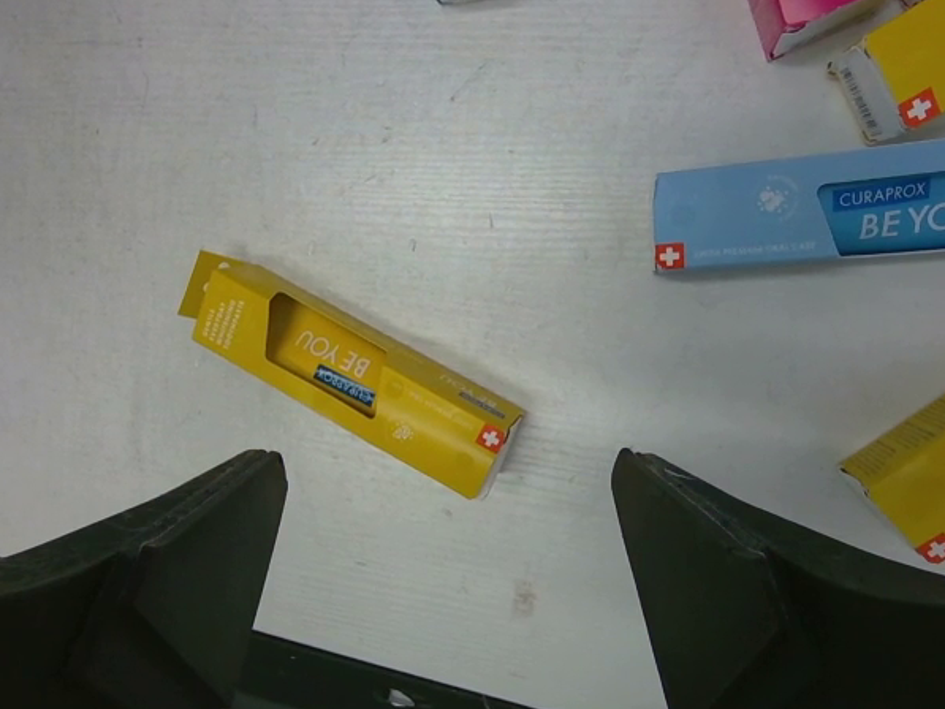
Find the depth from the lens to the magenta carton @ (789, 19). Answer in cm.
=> 21.3 cm.
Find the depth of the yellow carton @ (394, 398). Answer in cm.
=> 27.3 cm.
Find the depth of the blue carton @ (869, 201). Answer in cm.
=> 21.7 cm.
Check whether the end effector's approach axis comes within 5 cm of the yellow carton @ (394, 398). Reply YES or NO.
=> NO.
